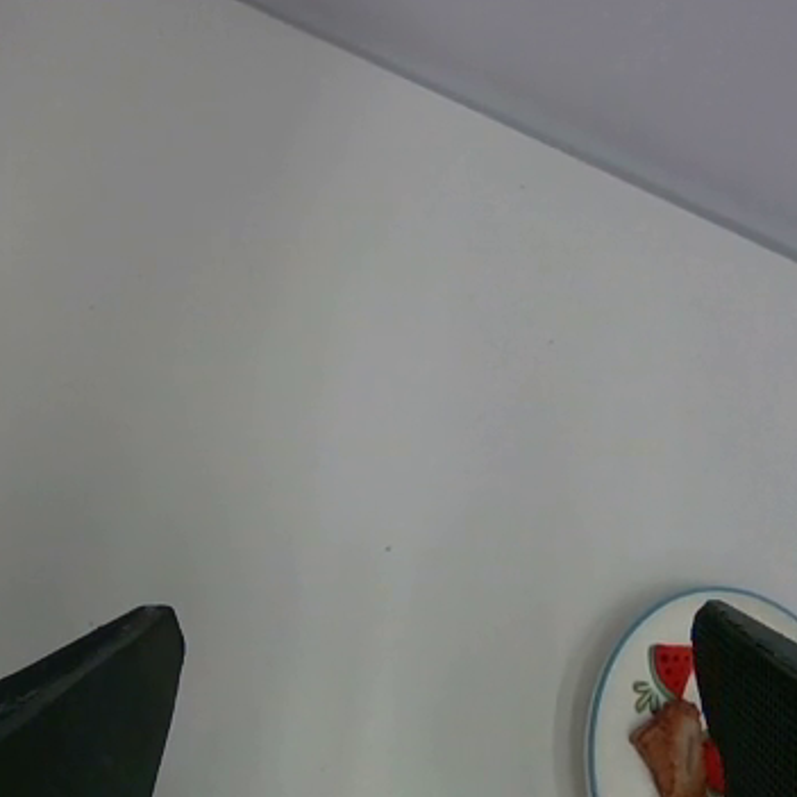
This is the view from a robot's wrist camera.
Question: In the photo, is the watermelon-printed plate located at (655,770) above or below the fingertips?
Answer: The watermelon-printed plate located at (655,770) appears below the fingertips in the photo.

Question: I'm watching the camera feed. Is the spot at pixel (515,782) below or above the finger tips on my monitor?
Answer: The spot at pixel (515,782) appears below the finger tips in the image.

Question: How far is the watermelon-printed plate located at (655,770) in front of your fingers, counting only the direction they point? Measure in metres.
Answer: 0.120 m from the fingertips.

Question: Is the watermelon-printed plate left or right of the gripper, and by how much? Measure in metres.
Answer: It's 0.123 m to the right.

